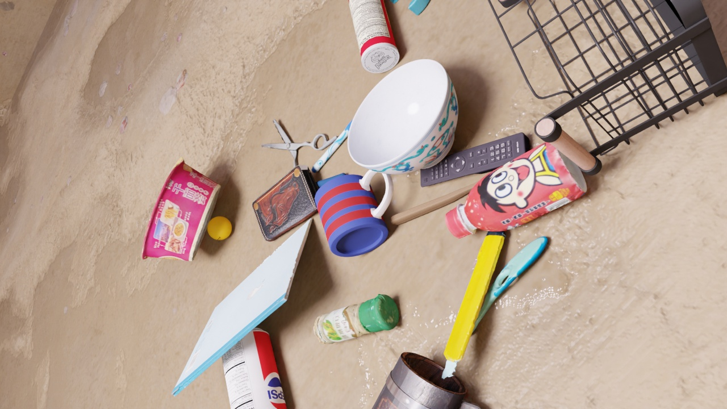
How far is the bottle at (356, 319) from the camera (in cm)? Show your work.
Endpoints: (313, 329), (399, 308)
Real span ~ 10.7 cm
Apparent span = sqrt((399 - 313)**2 + (329 - 308)**2) = 89 px
Focal length ~ 520 px
Depth = focal length * real span / apparent span = 520 * 10.7 / 89 = 62.5 cm
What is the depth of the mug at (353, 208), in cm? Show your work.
Endpoints: (353, 174), (353, 256)
Real span ~ 10.2 cm
Apparent span = 256 - 174 = 82 px
Depth = focal length * real span / apparent span = 520 * 10.2 / 82 = 64.7 cm
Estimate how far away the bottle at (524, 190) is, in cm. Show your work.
Endpoints: (449, 230), (574, 164)
Real span ~ 14.3 cm
Apparent span = sqrt((574 - 449)**2 + (230 - 164)**2) = 141 px
Depth = focal length * real span / apparent span = 520 * 14.3 / 141 = 52.7 cm
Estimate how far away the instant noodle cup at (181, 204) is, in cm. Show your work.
Endpoints: (183, 159), (143, 259)
Real span ~ 18.0 cm
Apparent span = sqrt((183 - 143)**2 + (259 - 159)**2) = 108 px
Depth = focal length * real span / apparent span = 520 * 18.0 / 108 = 86.7 cm
